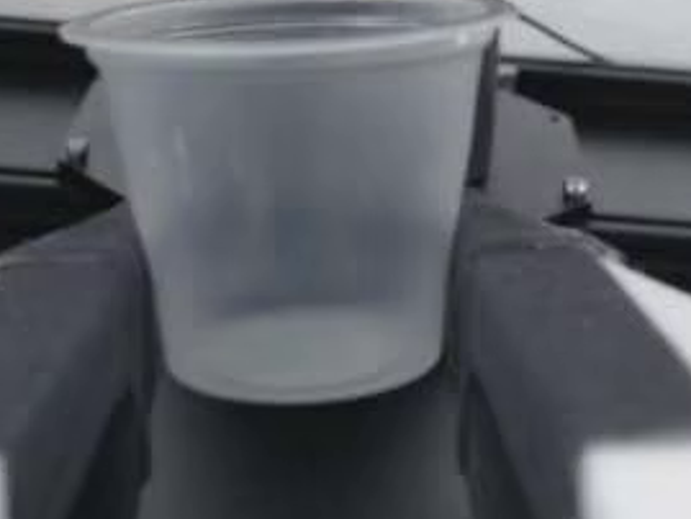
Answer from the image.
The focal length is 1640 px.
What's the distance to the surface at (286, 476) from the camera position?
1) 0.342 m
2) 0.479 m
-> 2) 0.479 m
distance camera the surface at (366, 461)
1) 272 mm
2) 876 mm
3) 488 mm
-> 3) 488 mm
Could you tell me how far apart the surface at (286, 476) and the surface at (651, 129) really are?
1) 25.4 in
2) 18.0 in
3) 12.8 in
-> 3) 12.8 in
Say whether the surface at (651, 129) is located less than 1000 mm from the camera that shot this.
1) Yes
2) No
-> 1) Yes
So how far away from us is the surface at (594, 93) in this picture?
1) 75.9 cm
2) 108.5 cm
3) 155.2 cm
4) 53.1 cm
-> 1) 75.9 cm
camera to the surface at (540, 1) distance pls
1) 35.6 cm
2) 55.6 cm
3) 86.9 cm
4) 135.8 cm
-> 3) 86.9 cm
